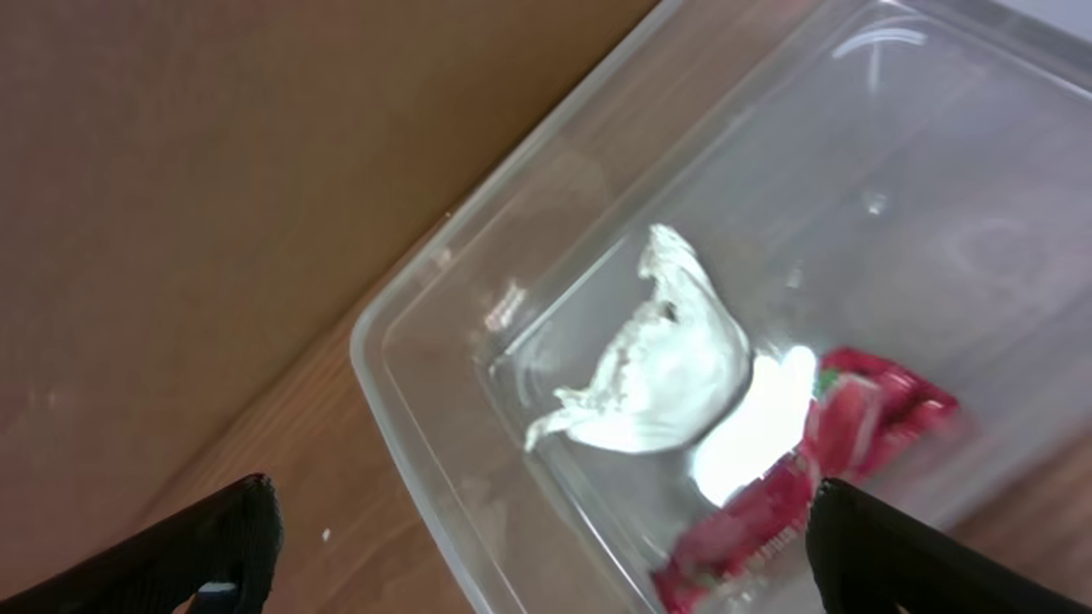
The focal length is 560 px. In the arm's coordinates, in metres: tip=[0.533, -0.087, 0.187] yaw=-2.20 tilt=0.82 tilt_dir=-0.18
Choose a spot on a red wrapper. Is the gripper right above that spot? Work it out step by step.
Red wrapper: pixel (877, 406)
Going straight down, the gripper lands at: (713, 483)
Gap right in the image ≈ 0.069 m
Gap up in the image ≈ 0.029 m
Image right, in the arm's axes = (cos(yaw), sin(yaw)) = (cos(-2.20), sin(-2.20)) = (-0.589, -0.808)
Image up, in the arm's axes = (-sin(yaw), cos(yaw)) = (0.808, -0.589)
Move = gap right * image right + gap up * image up = 0.069 * (-0.589, -0.808) + 0.029 * (0.808, -0.589) = (-0.017, -0.073) m
Target = tip + move = (0.533, -0.087) + (-0.017, -0.073) = (0.516, -0.160) m
Length of the move = sqrt((-0.017)^2 + (-0.073)^2) = 0.075 m
Lined up (within 0.02 m)? 0.075 >= 0.02, so no
